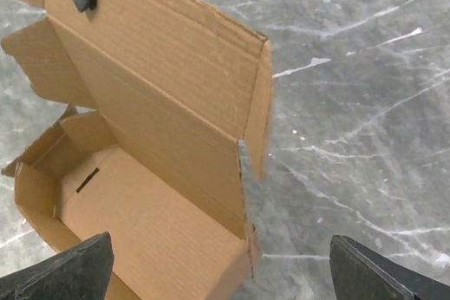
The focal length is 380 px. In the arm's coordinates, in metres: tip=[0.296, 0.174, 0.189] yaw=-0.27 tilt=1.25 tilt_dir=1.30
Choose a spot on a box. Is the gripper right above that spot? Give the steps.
Box: pixel (127, 172)
Going straight down, the gripper lands at: (232, 295)
Gap right in the picture: about -0.100 m
Gap up in the picture: about 0.119 m
Picture right, in the arm's axes = (cos(yaw), sin(yaw)) = (cos(-0.27), sin(-0.27)) = (0.964, -0.267)
Picture up, in the arm's axes = (-sin(yaw), cos(yaw)) = (0.267, 0.964)
Move = gap right * picture right + gap up * picture up = -0.100 * (0.964, -0.267) + 0.119 * (0.267, 0.964) = (-0.065, 0.141) m
Target = tip + move = (0.296, 0.174) + (-0.065, 0.141) = (0.231, 0.315) m
Length of the move = sqrt((-0.065)^2 + 0.141^2) = 0.155 m
Lined up (within 0.02 m)? 0.155 >= 0.02, so no
